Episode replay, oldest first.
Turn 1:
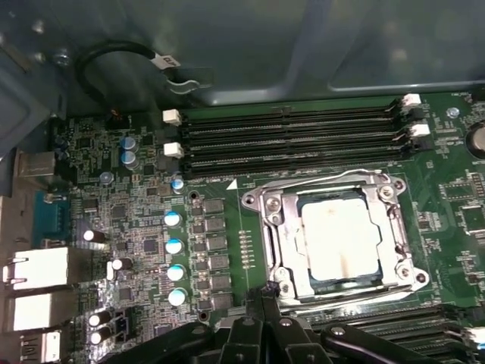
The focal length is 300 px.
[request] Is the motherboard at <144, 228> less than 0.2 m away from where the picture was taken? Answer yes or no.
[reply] Yes
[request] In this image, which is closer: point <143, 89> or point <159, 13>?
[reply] point <159, 13>
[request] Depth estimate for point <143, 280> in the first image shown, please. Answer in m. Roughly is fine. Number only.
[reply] 0.16
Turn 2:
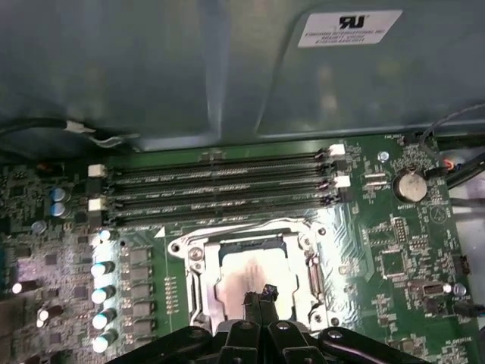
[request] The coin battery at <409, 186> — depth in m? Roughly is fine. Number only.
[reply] 0.20
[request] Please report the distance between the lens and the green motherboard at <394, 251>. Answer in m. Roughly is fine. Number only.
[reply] 0.20
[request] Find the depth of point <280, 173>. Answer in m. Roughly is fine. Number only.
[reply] 0.20
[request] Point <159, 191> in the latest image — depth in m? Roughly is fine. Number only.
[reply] 0.19
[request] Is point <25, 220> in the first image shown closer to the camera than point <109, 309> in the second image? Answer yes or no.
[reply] Yes
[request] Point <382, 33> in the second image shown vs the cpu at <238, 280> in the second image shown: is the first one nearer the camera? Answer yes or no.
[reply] Yes
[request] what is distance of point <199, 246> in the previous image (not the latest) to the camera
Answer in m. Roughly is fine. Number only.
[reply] 0.17
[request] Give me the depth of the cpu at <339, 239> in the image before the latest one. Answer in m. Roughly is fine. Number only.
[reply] 0.17
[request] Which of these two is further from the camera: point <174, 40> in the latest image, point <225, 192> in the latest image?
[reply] point <225, 192> in the latest image
